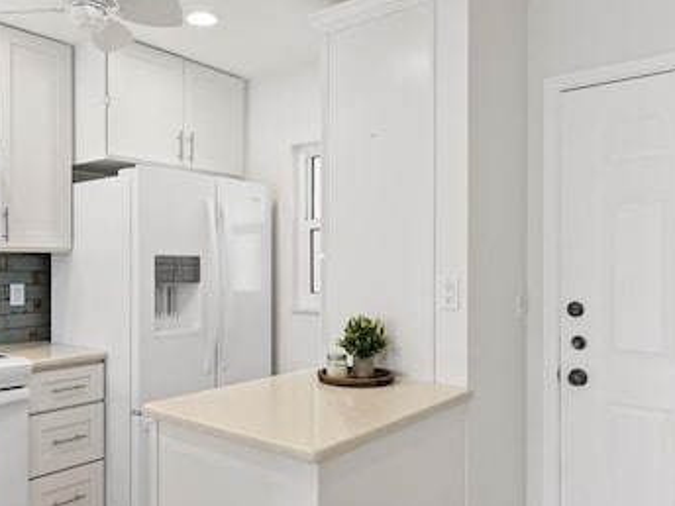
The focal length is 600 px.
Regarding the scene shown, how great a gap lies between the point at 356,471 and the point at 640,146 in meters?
1.72

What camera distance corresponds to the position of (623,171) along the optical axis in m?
2.47

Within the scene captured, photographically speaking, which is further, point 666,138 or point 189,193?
point 189,193

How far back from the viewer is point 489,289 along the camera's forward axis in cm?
233

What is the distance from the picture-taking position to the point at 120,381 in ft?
9.46

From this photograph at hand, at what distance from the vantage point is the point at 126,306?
2857 mm

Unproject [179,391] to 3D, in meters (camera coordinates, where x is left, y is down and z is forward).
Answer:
(0.82, 0.72, 3.01)

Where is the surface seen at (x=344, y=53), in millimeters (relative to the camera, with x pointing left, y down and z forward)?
(-19, -807, 2478)

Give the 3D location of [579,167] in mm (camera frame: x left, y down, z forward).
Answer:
(-984, -346, 2561)

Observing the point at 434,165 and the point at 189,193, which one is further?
the point at 189,193

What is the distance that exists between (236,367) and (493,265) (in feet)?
5.31

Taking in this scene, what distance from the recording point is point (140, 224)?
2843 millimetres

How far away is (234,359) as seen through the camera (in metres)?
3.29

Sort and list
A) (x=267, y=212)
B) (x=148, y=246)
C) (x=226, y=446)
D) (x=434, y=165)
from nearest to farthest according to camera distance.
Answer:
(x=226, y=446) → (x=434, y=165) → (x=148, y=246) → (x=267, y=212)

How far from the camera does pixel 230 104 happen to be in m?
3.78

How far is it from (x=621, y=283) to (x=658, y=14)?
103 cm

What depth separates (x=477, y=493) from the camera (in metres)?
2.20

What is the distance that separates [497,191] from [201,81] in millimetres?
2034

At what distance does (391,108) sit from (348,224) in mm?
479

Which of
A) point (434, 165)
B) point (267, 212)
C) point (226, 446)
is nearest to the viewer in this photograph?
point (226, 446)

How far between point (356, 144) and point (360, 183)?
0.16 metres

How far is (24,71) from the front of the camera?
9.76ft

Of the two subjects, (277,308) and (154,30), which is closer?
(154,30)
